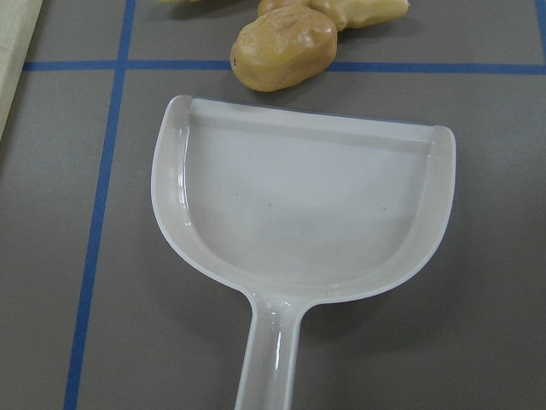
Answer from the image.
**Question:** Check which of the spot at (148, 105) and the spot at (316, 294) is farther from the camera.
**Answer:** The spot at (148, 105)

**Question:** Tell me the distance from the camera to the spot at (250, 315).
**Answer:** About 12 inches

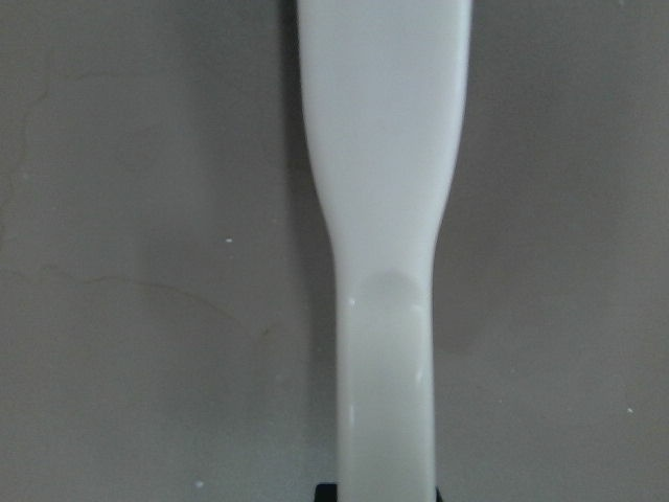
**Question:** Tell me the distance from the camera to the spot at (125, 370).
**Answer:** About 7 inches

